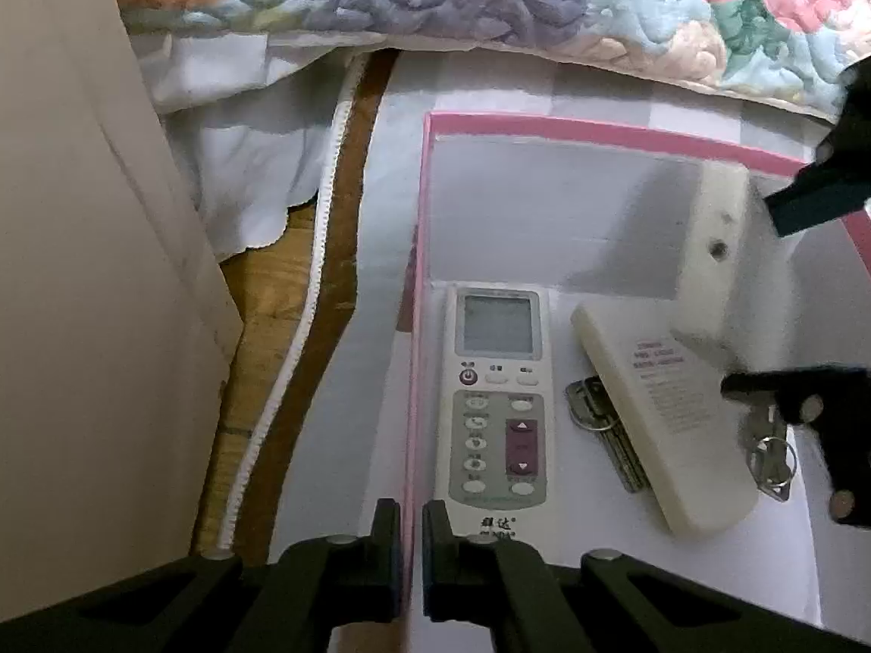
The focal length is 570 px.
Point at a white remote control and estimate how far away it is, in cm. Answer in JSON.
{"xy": [497, 380], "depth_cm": 24.8}
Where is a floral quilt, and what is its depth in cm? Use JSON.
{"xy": [741, 4], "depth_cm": 21.5}
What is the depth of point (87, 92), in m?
0.13
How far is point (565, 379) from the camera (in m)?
0.26
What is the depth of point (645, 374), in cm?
23.7
